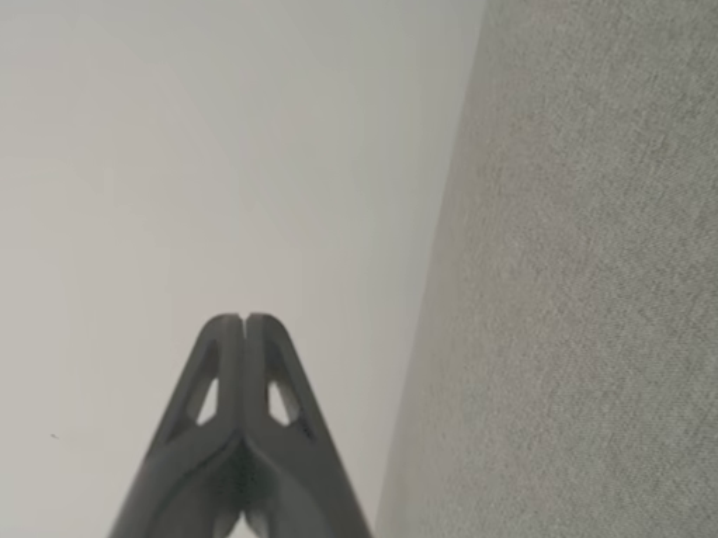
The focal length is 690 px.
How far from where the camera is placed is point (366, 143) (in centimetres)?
54.3

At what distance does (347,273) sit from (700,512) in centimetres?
40.2

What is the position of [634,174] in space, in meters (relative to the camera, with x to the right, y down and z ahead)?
(0.084, -0.030, 0.229)

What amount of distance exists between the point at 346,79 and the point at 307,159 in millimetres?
68

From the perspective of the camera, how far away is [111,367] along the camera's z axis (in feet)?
1.88

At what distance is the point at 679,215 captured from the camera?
20.9cm

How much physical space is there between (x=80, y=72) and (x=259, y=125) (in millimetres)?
138

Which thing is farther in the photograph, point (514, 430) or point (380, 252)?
point (380, 252)

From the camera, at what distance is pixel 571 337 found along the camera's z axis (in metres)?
0.27

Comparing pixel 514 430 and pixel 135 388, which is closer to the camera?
pixel 514 430

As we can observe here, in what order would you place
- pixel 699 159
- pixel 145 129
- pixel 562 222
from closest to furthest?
pixel 699 159, pixel 562 222, pixel 145 129

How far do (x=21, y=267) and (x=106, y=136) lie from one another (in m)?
0.13

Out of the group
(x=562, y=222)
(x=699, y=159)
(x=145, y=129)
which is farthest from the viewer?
(x=145, y=129)

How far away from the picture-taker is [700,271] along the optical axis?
0.20m

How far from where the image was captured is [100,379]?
576 millimetres

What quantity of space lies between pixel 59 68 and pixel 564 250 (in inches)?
14.50

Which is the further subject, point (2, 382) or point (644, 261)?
point (2, 382)

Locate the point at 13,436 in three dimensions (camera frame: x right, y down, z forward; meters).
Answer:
(-0.305, 0.151, 0.585)

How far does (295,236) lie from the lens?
564mm

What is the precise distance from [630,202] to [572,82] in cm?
6.0

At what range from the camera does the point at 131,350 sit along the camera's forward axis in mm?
568

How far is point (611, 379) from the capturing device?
0.806ft

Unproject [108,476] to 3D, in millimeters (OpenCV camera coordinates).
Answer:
(-230, 193, 624)
